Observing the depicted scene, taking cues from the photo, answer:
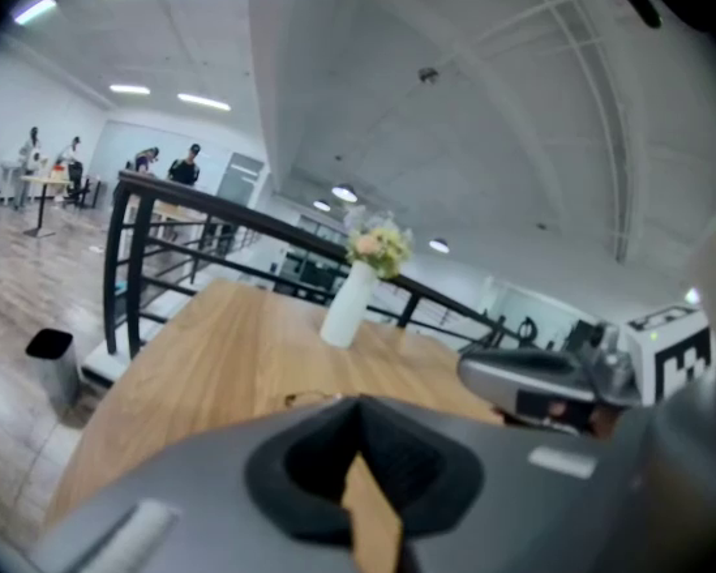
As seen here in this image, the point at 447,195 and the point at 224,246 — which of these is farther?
the point at 447,195

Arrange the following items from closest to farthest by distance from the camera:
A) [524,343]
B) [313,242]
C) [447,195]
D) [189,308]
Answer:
[189,308] < [313,242] < [524,343] < [447,195]

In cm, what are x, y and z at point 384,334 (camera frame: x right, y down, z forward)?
(10.7, 19.8, 78.6)

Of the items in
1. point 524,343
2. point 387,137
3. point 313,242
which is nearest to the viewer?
point 313,242

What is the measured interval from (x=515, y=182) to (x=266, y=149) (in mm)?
4258

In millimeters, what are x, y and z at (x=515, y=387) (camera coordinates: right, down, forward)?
(105, 65, 101)

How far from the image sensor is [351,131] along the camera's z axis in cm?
314.3

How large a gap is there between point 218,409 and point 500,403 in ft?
1.00

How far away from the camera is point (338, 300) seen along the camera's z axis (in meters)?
0.52

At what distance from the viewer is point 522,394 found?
0.10 meters

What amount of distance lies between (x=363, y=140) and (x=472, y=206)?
9.320 feet

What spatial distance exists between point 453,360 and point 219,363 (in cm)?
89.2

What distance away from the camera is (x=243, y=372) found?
10.97 inches

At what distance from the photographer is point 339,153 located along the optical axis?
3.90 metres

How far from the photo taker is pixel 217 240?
8.325 ft

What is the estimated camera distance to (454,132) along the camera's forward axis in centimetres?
247.3

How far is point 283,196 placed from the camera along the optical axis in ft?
18.07

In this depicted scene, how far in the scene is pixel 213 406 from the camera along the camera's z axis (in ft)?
0.64

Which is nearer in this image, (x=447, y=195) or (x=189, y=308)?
(x=189, y=308)

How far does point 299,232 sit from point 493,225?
5.28m

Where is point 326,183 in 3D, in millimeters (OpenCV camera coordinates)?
(-889, -2985, 5323)

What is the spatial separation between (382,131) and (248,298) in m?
3.75
